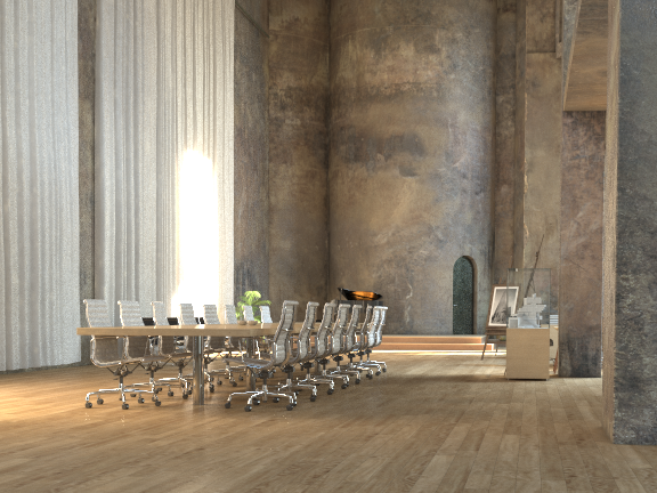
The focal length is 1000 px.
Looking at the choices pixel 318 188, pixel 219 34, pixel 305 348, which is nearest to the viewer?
pixel 305 348

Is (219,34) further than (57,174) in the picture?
Yes

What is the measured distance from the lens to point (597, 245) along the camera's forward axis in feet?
47.1

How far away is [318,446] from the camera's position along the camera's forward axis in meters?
6.70

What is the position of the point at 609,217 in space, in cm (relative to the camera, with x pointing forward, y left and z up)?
(748, -212, 22)

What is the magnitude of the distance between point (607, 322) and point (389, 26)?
73.8 ft

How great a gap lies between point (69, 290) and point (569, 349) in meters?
8.06

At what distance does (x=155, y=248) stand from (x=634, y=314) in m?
14.6

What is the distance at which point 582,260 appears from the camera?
566 inches

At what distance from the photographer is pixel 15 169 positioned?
15.0m

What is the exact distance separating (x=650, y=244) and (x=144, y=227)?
46.4 ft

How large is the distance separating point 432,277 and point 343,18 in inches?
314

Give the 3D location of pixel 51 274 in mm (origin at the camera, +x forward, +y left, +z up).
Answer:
(16013, 4266, -462)

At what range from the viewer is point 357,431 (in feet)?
24.8

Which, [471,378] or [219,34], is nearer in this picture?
[471,378]

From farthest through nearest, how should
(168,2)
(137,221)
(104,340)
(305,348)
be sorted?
(168,2) > (137,221) > (305,348) > (104,340)

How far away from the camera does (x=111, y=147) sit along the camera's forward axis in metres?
18.4

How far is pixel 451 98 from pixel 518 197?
3.49m

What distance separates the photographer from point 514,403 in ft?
32.8

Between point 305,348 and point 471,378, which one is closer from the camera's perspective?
point 305,348

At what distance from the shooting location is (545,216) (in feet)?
70.0

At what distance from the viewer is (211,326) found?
10259 mm

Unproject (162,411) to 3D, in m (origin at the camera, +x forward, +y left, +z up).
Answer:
(9.22, 1.52, -1.51)
